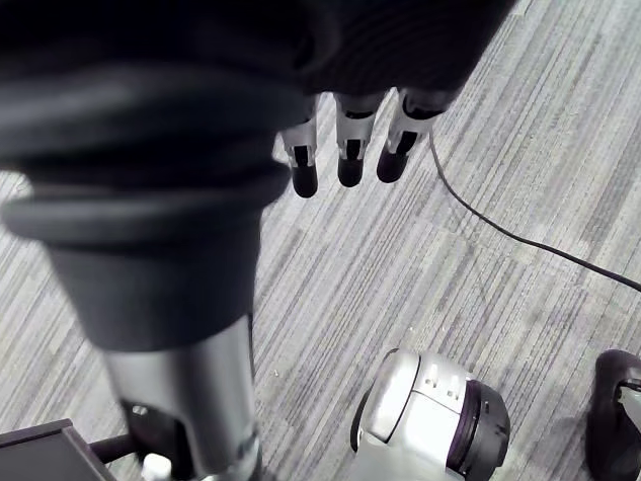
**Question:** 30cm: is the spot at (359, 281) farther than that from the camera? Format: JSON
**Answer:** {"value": true}

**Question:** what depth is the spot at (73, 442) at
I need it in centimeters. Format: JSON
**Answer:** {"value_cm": 39.9}

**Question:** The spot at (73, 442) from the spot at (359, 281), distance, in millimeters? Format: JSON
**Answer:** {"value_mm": 511}

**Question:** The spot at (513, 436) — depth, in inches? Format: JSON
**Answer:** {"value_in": 18.9}

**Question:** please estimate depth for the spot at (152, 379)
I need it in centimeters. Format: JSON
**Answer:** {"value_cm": 7.2}

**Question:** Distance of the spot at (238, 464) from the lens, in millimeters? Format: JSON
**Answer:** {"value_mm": 93}

